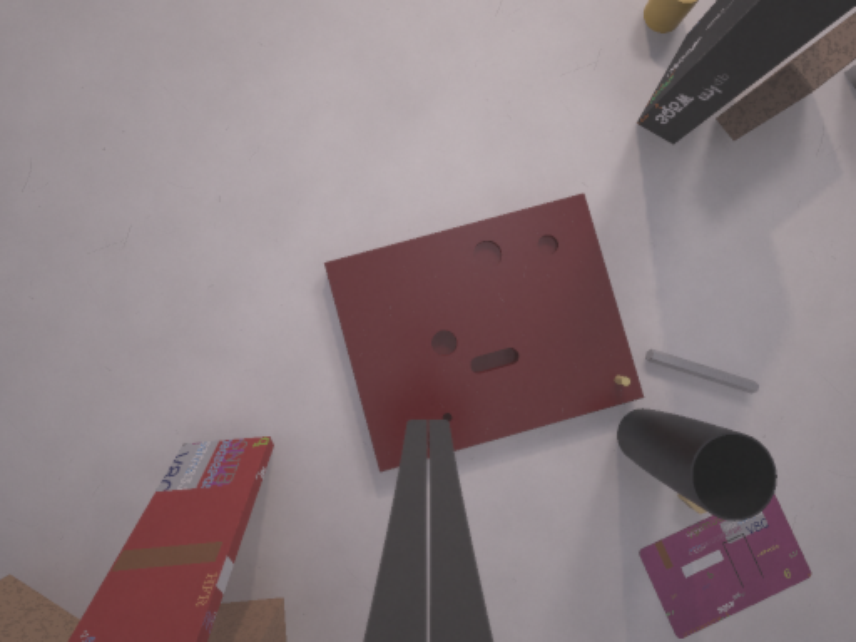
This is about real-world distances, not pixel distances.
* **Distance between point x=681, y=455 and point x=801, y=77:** 0.19 metres
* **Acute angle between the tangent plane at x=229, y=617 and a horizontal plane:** 90°
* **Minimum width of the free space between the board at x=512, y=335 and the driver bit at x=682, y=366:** 0.01 metres
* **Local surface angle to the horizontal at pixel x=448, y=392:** 0°
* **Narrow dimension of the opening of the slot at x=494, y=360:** 0.01 metres
